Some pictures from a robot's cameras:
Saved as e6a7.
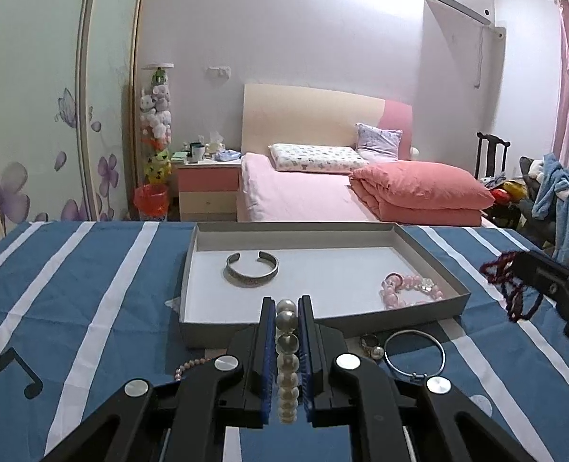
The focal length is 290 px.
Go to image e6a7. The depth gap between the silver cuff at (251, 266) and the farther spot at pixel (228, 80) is 5.3 feet.
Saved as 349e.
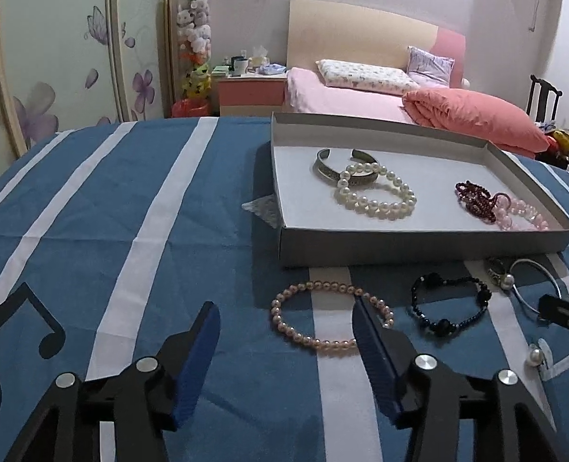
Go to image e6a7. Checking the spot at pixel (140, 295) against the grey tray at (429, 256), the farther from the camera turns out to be the grey tray at (429, 256).
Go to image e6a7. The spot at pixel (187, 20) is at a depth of 5.7 feet.
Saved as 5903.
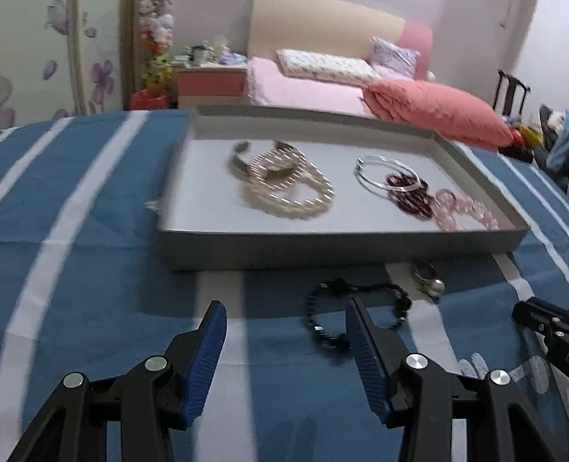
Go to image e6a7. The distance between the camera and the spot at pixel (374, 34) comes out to 6.6 feet.
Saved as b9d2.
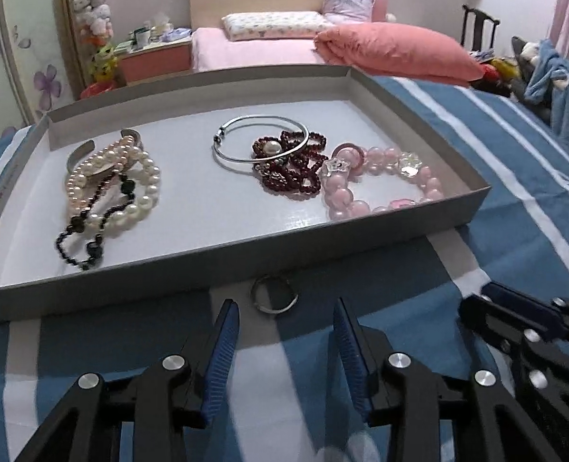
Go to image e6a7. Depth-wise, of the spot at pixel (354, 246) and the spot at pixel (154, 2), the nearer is the spot at pixel (354, 246).
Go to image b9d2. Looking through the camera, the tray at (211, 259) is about 0.4 feet away.
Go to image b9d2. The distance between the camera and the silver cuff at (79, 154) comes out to 0.6 feet.
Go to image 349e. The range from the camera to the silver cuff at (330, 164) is 1.0 feet.
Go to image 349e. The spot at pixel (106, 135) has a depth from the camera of 1.2 feet.
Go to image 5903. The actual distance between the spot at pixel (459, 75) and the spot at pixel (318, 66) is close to 5.2 feet.
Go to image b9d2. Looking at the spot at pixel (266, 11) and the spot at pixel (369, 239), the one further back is the spot at pixel (266, 11).
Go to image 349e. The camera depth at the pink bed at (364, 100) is 4.8 feet.
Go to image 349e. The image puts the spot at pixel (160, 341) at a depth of 0.5 feet.
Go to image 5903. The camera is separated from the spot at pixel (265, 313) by 0.5 feet.
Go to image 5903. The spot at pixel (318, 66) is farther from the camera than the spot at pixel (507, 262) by 4.5 feet.
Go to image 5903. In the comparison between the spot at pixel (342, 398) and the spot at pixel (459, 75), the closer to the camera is the spot at pixel (342, 398).
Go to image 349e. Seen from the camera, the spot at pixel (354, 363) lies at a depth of 0.5 feet.
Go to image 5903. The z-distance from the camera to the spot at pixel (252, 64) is 5.7 feet.
